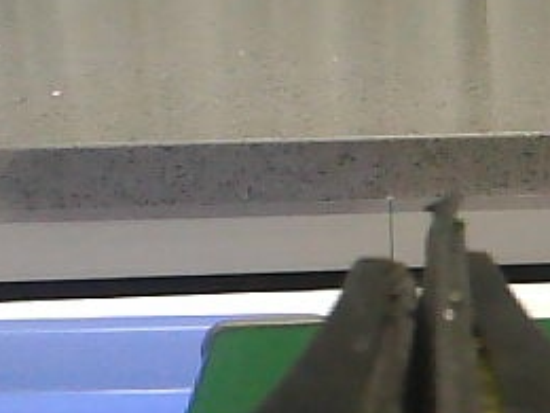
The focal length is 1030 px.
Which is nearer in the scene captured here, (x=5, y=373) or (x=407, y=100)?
(x=5, y=373)

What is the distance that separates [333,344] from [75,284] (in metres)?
0.558

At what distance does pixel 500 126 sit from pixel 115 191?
0.743 ft

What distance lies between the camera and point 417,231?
61.4cm

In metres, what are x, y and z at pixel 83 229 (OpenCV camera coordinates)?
(-0.109, 0.012, 0.628)

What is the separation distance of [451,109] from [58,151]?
234mm

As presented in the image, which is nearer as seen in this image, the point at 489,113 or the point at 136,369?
the point at 136,369

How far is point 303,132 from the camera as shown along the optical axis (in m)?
0.615

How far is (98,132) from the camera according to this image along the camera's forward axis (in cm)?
63.6

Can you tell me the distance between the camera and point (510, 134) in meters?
0.590

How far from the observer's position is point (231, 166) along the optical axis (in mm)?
606

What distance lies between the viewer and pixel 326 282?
24.80 inches

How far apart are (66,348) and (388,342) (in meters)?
0.454

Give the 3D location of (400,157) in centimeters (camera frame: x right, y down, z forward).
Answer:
(7.2, -2.7, 59.7)

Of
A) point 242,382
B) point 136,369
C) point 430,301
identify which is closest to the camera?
point 430,301

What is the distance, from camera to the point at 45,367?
1.765ft

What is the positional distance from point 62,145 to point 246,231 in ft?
0.377

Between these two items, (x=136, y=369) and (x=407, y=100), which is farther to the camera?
(x=407, y=100)

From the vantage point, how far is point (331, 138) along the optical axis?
0.598 meters

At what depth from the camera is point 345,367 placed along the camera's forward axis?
3.67 inches

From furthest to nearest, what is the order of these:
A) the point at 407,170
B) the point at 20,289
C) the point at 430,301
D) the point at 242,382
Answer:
1. the point at 20,289
2. the point at 407,170
3. the point at 242,382
4. the point at 430,301

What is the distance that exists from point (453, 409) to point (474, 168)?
1.701 feet

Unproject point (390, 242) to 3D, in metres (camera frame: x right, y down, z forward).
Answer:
(0.068, 0.022, 0.617)
